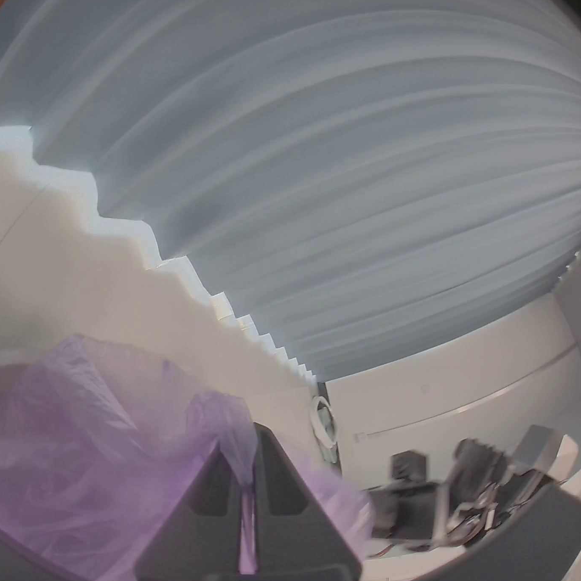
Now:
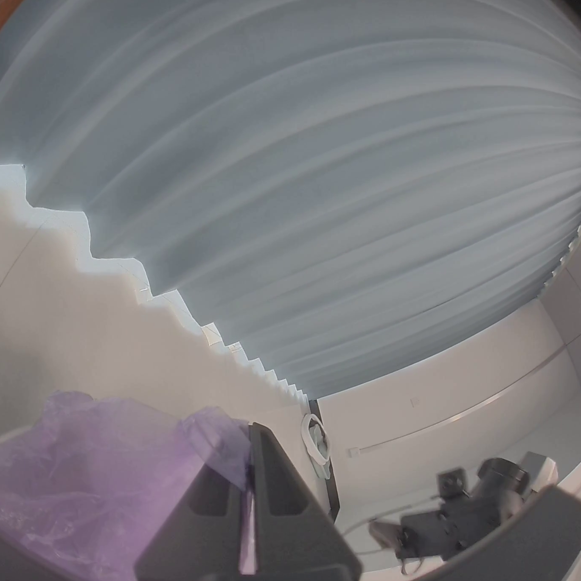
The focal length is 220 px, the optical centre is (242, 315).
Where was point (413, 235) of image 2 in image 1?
[432, 204]
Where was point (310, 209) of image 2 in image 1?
[327, 167]
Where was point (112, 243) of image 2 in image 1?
[119, 201]
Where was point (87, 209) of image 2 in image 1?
[94, 169]
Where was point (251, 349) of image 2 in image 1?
[261, 323]
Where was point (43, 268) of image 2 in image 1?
[48, 226]
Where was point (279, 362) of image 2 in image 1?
[289, 339]
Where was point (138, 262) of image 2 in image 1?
[147, 225]
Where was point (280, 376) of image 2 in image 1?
[290, 355]
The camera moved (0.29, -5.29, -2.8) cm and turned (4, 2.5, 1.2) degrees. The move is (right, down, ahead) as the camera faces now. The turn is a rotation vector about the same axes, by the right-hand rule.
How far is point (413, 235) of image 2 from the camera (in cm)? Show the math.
Match in image 1: (432, 204)
Lens distortion: too large to triangulate
Depth ≈ 52.1 cm
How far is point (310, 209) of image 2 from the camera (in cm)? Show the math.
Match in image 1: (327, 167)
Lens distortion: too large to triangulate
Depth ≈ 44.9 cm
